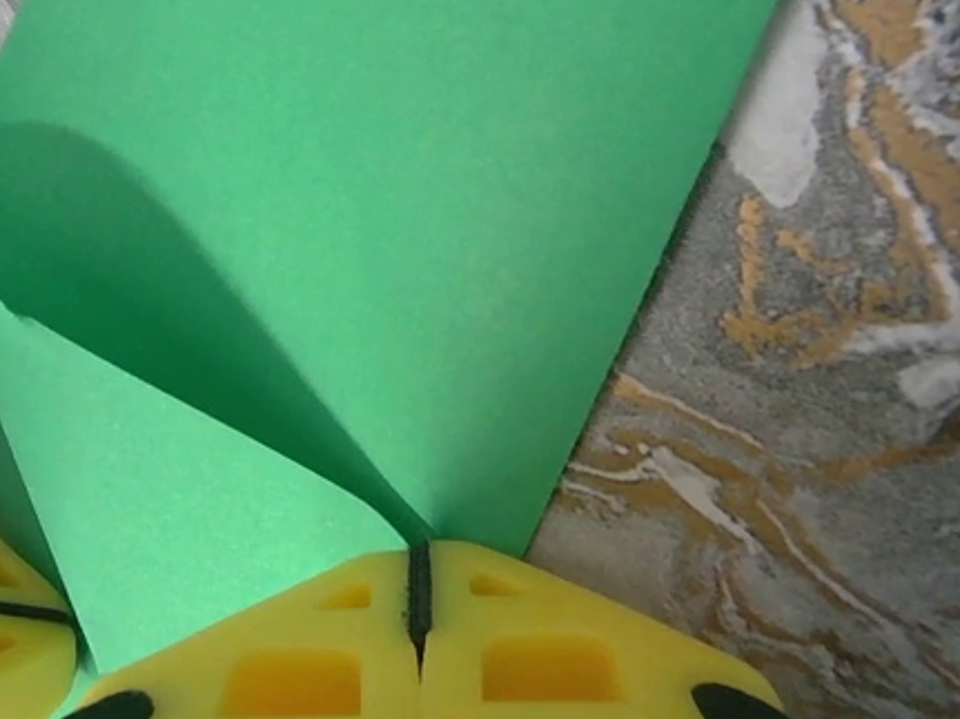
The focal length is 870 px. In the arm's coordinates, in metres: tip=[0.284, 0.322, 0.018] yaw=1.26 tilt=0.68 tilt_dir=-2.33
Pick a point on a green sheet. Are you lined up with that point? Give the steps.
Green sheet: at (308, 188)
Where the gripper would land if it went straight down: (438, 575)
Error right in the image ≈ -0.014 m
Error up in the image ≈ 0.043 m
Image right, in the arm's axes = (cos(yaw), sin(yaw)) = (cos(1.26), sin(1.26)) = (0.306, 0.952)
Image up, in the arm's axes = (-sin(yaw), cos(yaw)) = (-0.952, 0.306)
Move = error right × image right + error up × image up = -0.014 × (0.306, 0.952) + 0.043 × (-0.952, 0.306) = (-0.045, 0.000) m
Target = tip + move = (0.284, 0.322) + (-0.045, 0.000) = (0.239, 0.322) m
Distance to move = √((-0.045)² + 0.000²) = 0.045 m
Lined up (within 0.02 m)? 0.045 ≥ 0.02, so no
